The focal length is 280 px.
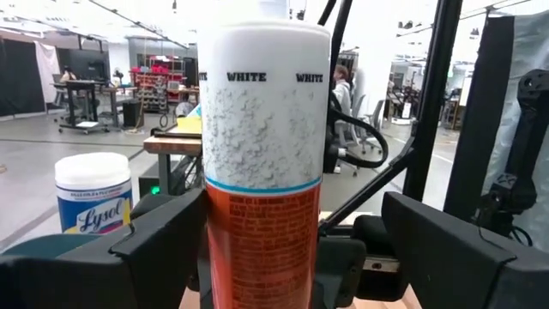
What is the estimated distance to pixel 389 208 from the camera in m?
0.103

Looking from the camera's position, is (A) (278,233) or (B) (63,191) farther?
(B) (63,191)

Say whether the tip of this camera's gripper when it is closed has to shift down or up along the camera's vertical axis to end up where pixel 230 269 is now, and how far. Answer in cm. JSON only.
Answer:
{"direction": "down", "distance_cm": 2.1}

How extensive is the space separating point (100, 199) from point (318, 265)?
0.398 m

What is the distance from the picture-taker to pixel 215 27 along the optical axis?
82 millimetres

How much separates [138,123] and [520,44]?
5296 mm

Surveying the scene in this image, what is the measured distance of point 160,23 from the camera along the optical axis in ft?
17.270

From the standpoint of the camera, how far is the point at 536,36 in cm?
173.0

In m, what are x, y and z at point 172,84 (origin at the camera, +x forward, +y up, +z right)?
(5.471, 1.433, -2.046)

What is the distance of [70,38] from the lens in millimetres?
5307

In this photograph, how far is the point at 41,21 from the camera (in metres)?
5.134

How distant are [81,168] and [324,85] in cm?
46.1

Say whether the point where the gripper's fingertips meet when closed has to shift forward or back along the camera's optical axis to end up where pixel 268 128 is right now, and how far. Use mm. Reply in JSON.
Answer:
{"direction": "back", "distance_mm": 24}

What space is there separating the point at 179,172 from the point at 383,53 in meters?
4.507

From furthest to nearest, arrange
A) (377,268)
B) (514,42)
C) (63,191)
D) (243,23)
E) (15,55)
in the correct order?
(15,55)
(514,42)
(63,191)
(377,268)
(243,23)

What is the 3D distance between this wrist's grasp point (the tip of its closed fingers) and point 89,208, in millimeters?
435

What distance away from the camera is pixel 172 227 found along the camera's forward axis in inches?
3.01

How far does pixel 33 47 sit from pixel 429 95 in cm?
674.9

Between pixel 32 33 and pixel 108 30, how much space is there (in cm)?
136.6

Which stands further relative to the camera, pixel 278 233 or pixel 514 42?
pixel 514 42

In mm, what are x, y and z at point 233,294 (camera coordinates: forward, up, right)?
(102, -51, -16)

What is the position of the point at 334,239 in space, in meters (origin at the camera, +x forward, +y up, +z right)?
(0.163, -0.049, 0.034)

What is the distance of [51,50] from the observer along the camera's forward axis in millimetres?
5028

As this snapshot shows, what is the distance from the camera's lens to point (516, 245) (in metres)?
0.066

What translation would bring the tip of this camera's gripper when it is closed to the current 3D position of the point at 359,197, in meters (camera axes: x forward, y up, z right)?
(0.491, -0.069, 0.170)

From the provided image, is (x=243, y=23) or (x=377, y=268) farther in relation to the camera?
(x=377, y=268)

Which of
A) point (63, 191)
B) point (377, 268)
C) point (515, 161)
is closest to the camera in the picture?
point (377, 268)
